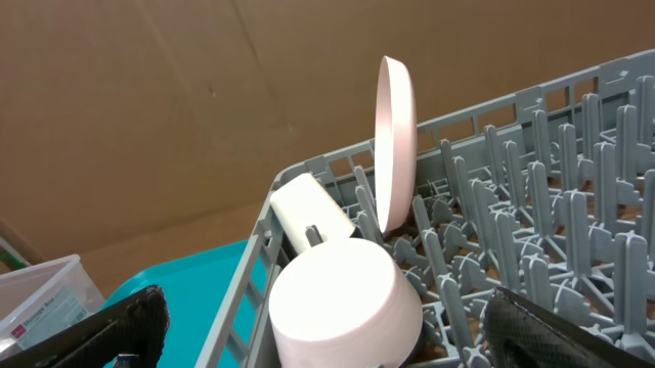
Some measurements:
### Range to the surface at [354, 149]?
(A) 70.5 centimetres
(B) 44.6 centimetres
B

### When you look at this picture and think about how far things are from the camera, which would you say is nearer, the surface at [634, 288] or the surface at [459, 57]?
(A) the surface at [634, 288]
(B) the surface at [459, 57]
A

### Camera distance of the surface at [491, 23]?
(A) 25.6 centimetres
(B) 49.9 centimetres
B

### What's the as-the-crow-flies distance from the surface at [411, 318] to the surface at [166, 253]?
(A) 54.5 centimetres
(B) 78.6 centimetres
A

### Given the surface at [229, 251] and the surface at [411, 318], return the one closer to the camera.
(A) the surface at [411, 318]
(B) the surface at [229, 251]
A

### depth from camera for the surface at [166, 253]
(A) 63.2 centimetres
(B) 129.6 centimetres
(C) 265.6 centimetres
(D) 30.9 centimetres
A

